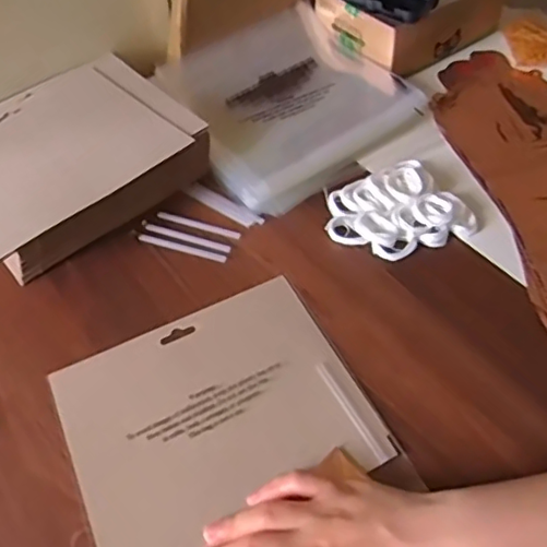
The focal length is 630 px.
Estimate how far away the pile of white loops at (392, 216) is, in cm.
55.2
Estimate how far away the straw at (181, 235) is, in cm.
55.1
